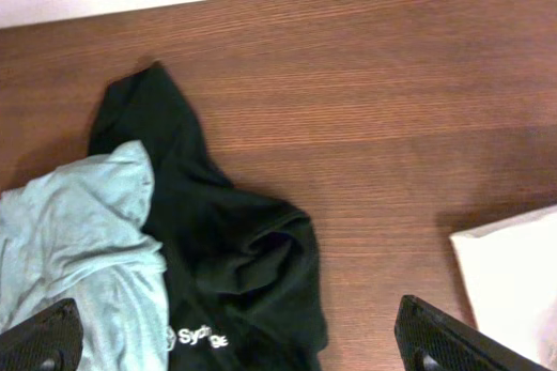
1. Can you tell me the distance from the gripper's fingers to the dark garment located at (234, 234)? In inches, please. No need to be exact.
~8 in
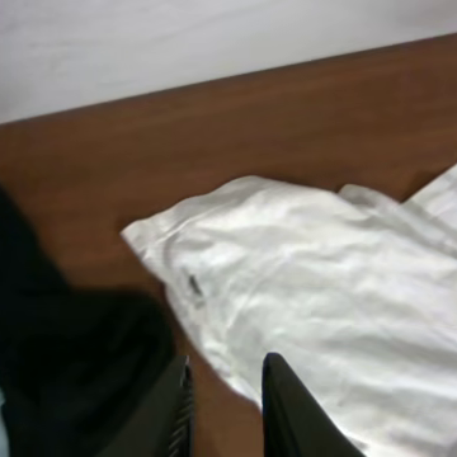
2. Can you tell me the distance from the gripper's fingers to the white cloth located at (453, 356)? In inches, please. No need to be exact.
~12 in
